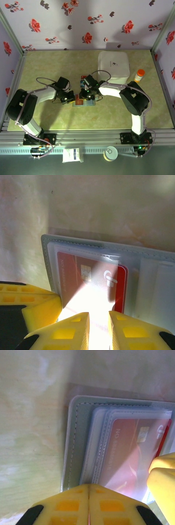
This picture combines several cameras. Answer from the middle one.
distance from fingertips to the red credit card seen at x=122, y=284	1 inch
